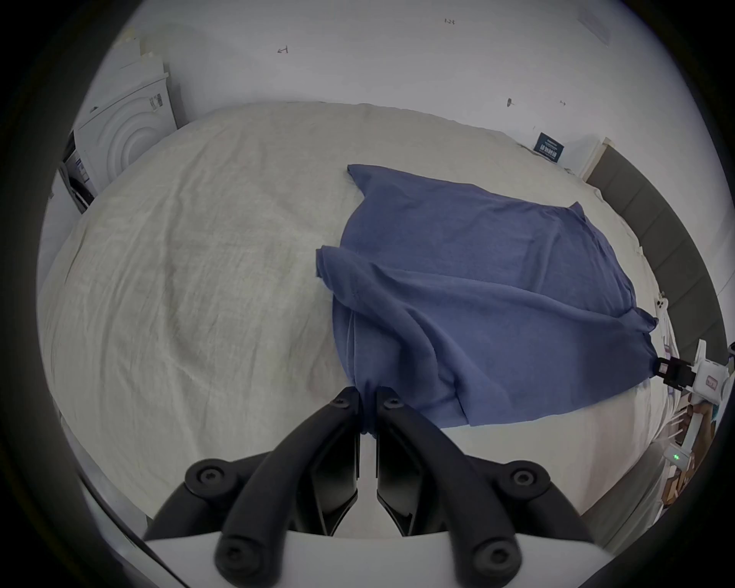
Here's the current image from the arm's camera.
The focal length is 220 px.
What's the distance to the spot at pixel (295, 351) from the camera position? around 156 mm
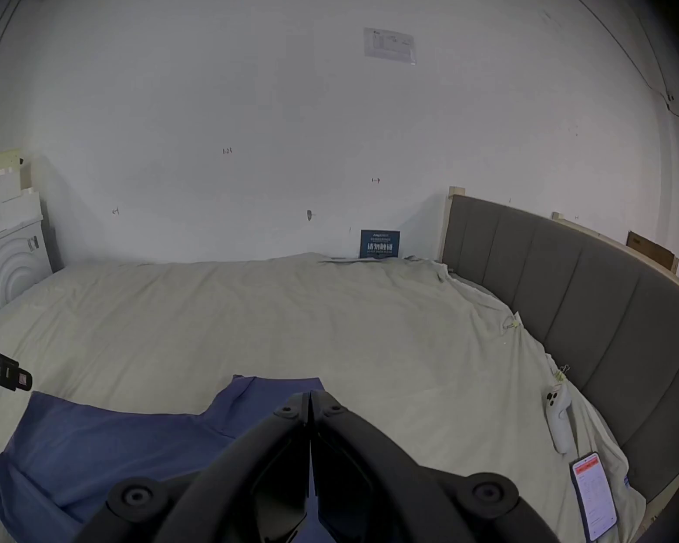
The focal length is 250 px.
What's the distance to the spot at pixel (146, 353) from the camera position? around 395 mm
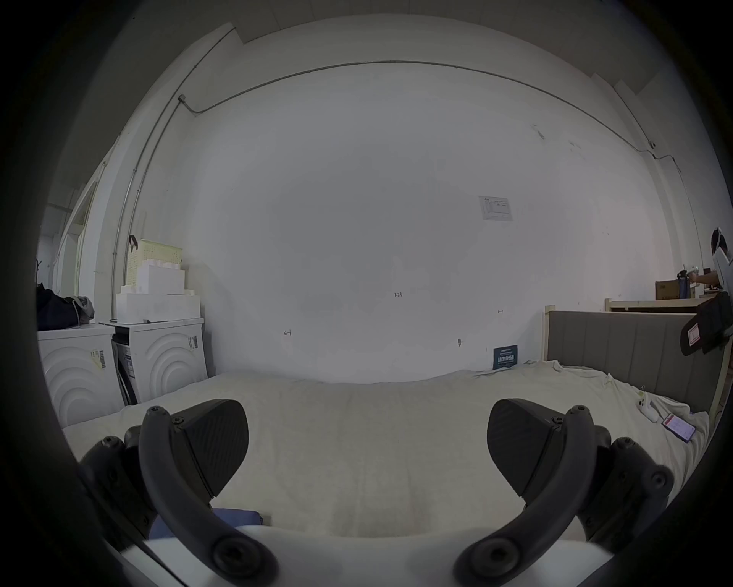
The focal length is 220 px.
What's the distance to the spot at pixel (218, 169) from the camera position? around 1281 mm
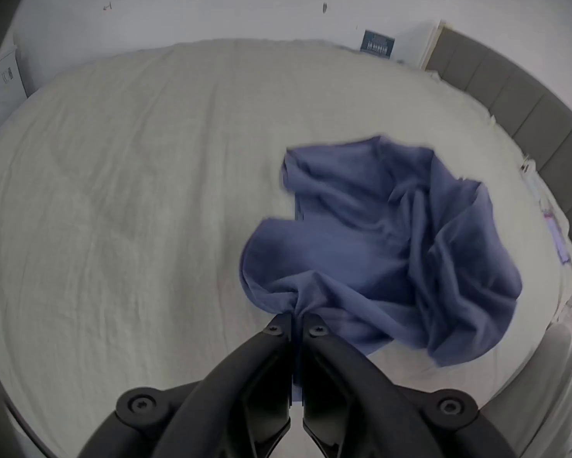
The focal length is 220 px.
What's the distance to the spot at pixel (272, 240) from the camera position? around 180 mm
